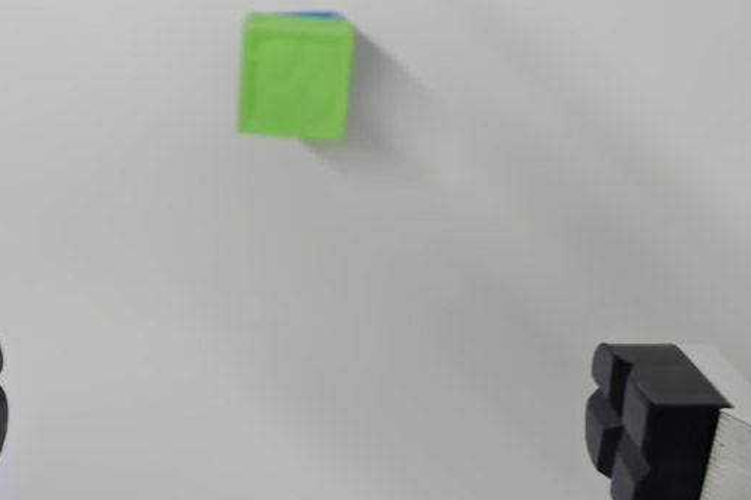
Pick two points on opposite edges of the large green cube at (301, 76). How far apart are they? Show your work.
Real size ≈ 5.2 cm
Opposite edges: (241, 72), (349, 80)
Apparent size = √((349 − 241)² + (80 − 72)²) = 108 px
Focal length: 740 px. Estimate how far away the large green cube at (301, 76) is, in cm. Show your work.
Distance from the camera = focal length × real size ÷ apparent size = 740 × 5.2 ÷ 108 = 35.6 cm
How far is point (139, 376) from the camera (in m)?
0.518
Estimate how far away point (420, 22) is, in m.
0.456
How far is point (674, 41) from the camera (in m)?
0.461
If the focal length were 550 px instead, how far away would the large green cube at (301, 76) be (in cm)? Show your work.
Distance from the camera = focal length × real size ÷ apparent size = 550 × 5.2 ÷ 108 = 26.5 cm
